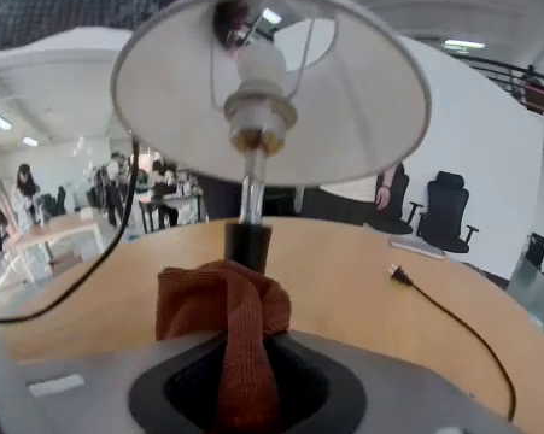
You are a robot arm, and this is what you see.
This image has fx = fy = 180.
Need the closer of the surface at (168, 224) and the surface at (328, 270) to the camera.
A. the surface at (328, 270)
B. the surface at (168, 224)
A
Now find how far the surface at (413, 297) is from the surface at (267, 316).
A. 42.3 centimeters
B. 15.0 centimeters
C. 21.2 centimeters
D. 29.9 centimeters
D
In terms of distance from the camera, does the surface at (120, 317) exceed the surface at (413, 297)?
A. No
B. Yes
A
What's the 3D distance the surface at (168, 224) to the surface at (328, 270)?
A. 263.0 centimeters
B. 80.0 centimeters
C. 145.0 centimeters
A
